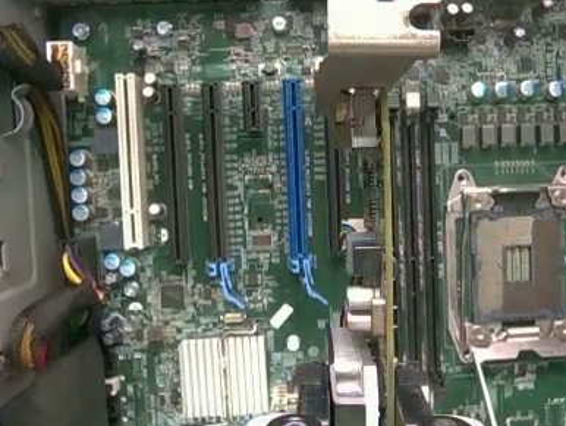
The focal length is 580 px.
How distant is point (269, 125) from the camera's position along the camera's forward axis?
0.298m

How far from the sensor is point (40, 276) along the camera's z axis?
0.280 meters

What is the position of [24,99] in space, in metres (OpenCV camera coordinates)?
(-0.112, -0.050, 0.259)

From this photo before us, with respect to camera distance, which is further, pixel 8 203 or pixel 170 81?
pixel 170 81

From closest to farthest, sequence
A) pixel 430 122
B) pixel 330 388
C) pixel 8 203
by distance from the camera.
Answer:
pixel 330 388 < pixel 8 203 < pixel 430 122

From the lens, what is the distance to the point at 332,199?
0.297 meters

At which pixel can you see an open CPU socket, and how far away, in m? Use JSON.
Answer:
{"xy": [512, 265], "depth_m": 0.299}

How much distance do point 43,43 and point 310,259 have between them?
0.556ft

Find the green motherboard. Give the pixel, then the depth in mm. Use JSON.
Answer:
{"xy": [242, 244], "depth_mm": 302}

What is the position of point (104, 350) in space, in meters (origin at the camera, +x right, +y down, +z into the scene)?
(-0.091, 0.071, 0.305)

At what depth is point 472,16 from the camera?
292 mm

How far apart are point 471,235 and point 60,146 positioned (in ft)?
0.695

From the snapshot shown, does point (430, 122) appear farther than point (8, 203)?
Yes

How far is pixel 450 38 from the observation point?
0.286 meters

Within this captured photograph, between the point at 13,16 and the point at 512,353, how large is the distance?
288 millimetres

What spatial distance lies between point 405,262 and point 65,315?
6.44 inches

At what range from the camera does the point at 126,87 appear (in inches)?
11.27

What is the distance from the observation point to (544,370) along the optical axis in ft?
0.997

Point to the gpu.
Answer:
(373, 285)

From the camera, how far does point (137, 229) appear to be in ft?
0.950
